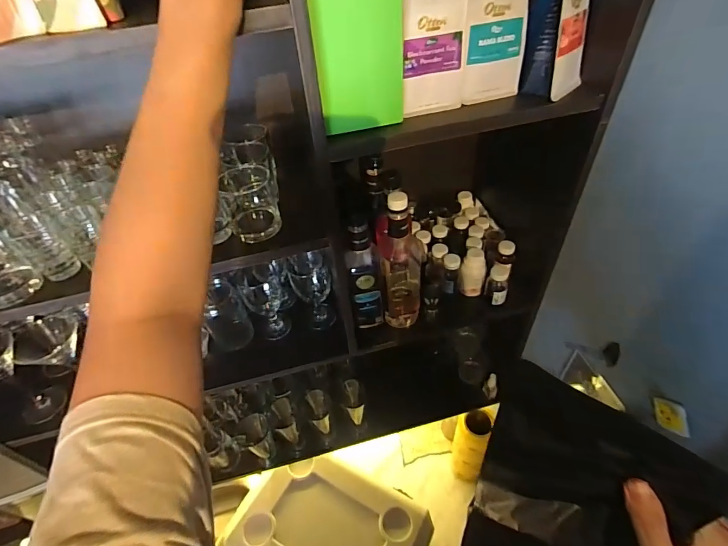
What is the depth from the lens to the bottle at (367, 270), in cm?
65.7
